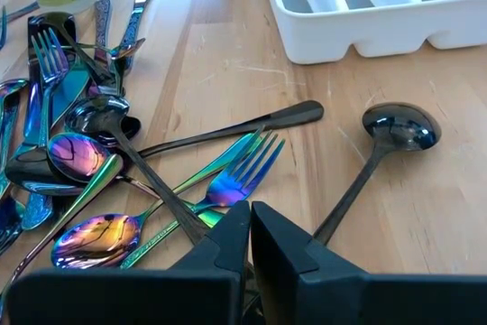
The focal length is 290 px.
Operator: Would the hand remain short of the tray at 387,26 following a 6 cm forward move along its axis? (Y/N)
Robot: Y
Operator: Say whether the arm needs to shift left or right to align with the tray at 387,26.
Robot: The side of the gripper that the tray at 387,26 is on is the right.
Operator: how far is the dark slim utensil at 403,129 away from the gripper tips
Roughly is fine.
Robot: The dark slim utensil at 403,129 lies roughly 12 cm from the fingertips.
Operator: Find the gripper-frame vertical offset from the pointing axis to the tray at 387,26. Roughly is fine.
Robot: The TCP, moving up or down in gripper coordinates to center on the tray at 387,26, needs to go 8 cm up.
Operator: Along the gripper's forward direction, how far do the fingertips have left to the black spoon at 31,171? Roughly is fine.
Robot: Projected onto the approach axis, the distance from the fingertips to the black spoon at 31,171 comes to 6 cm.
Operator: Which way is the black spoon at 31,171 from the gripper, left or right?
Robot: The lateral correction needed for the black spoon at 31,171 is to the left.
